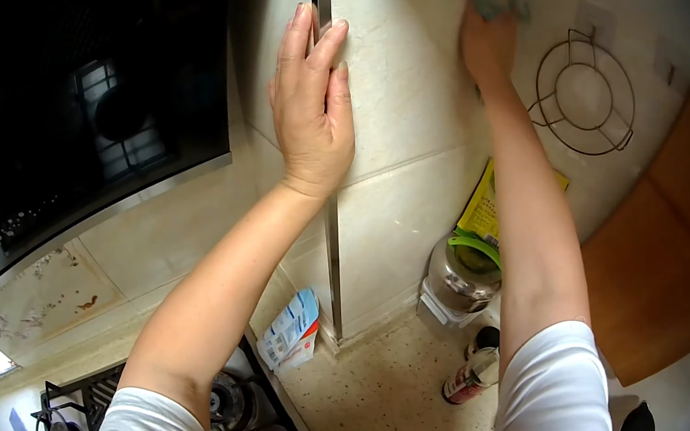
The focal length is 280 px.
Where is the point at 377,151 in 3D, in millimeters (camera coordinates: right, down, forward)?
(32, -65, 278)

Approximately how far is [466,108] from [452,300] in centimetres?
32.5

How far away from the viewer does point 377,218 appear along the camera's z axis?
13.76 inches

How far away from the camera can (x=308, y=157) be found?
208 mm

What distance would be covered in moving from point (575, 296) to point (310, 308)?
0.410m

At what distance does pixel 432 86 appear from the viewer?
0.269 meters

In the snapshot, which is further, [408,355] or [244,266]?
[408,355]

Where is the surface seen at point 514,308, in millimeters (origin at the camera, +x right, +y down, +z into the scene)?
(137, 75, 189)

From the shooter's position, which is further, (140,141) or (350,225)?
(140,141)

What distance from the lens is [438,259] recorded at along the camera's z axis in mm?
449

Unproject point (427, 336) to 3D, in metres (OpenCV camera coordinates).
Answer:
(0.180, 0.262, 0.551)

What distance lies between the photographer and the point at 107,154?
57.8 cm

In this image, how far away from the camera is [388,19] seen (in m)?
0.195

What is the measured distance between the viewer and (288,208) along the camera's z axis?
221mm

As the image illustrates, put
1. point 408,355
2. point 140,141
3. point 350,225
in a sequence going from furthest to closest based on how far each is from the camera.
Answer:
point 140,141, point 408,355, point 350,225

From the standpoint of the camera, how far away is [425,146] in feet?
1.054

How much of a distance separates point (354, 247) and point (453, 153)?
187 millimetres

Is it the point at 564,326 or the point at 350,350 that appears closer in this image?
the point at 564,326

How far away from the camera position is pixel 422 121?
0.291 meters

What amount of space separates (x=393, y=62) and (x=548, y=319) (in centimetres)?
25.0

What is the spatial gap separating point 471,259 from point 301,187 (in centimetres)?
33.9

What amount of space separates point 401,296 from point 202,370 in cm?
42.5

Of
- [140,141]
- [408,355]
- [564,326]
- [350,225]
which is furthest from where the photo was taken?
[140,141]
